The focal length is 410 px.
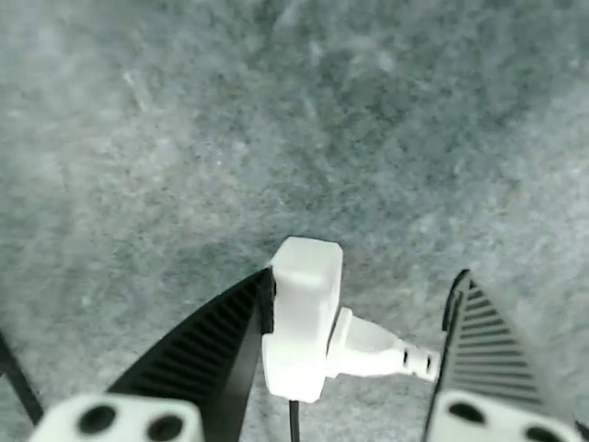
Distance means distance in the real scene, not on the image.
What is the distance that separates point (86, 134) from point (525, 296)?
0.159 meters

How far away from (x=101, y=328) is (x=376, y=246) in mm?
107

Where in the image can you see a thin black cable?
(293,421)

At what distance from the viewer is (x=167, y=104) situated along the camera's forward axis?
118 mm

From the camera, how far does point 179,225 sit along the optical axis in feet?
0.450

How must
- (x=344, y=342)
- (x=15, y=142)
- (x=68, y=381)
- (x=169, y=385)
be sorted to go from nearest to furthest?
1. (x=169, y=385)
2. (x=15, y=142)
3. (x=344, y=342)
4. (x=68, y=381)

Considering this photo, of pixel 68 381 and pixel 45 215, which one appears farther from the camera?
pixel 68 381

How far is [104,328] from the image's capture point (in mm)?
158

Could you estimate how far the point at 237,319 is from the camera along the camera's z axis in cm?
10.6

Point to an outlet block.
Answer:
[303, 312]

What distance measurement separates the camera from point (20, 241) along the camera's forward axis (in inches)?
5.50

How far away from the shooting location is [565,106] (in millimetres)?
120

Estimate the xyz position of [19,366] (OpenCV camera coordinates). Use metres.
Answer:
(-0.111, 0.058, 0.168)

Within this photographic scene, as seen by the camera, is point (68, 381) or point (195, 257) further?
point (68, 381)

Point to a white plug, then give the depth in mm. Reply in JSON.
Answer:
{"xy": [373, 352], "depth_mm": 146}

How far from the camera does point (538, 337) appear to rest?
0.539 feet

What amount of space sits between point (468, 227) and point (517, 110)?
0.039 metres

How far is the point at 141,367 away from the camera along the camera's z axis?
0.085 meters

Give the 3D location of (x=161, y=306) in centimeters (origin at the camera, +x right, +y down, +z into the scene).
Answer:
(-4.9, 3.1, 15.3)

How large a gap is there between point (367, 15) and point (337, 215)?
0.059m
